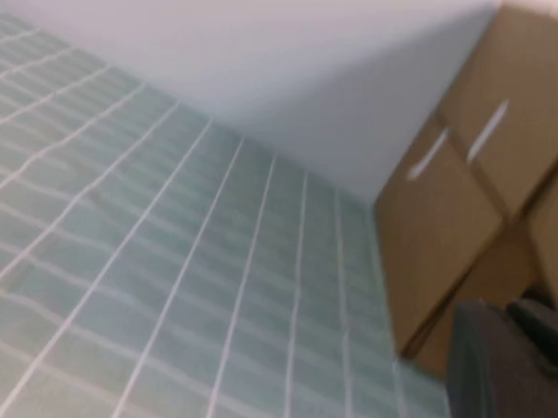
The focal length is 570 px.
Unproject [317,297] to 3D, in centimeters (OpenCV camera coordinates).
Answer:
(3.7, 8.3, 53.7)

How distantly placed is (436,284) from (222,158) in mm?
342

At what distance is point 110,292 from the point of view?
0.386 metres

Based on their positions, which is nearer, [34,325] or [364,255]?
[34,325]

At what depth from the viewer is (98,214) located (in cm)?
46.1

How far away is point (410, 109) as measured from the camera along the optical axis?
740 mm

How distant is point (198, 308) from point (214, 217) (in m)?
0.158

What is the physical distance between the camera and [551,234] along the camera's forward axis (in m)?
0.424

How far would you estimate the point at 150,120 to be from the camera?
27.84 inches

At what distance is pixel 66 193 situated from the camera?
464 mm

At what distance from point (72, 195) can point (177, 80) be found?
0.337 meters

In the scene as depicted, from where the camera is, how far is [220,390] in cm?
36.1

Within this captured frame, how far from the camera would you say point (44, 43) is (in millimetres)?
750

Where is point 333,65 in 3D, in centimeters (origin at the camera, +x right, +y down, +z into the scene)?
(6.9, -18.0, 72.9)

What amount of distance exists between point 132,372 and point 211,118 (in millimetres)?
508

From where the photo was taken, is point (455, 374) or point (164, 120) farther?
point (164, 120)

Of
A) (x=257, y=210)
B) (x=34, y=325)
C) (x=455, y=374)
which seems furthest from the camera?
(x=257, y=210)

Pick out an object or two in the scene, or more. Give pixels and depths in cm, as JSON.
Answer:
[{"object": "pale wall", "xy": [294, 71], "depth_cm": 73.6}]
